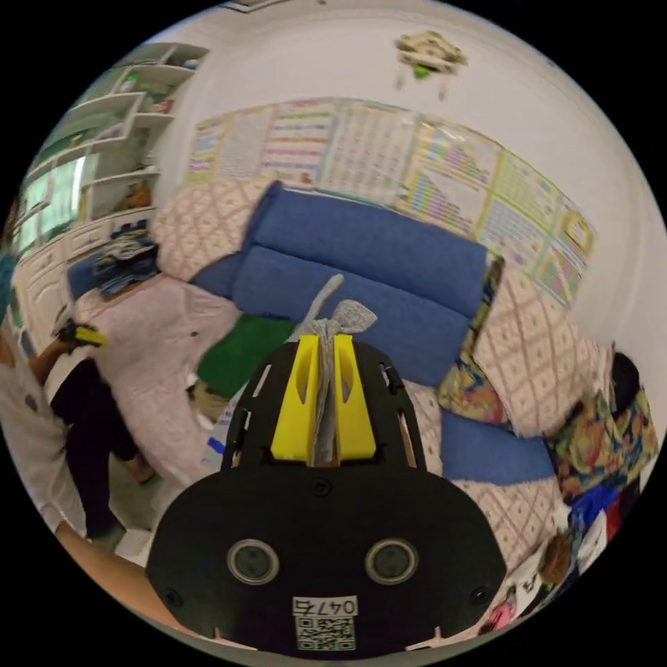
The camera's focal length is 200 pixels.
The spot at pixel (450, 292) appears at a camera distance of 24.8in.
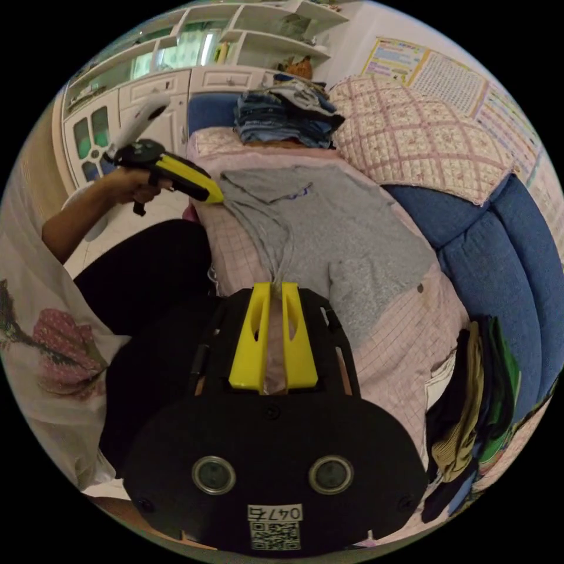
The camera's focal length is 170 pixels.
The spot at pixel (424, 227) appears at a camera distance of 18.4in.
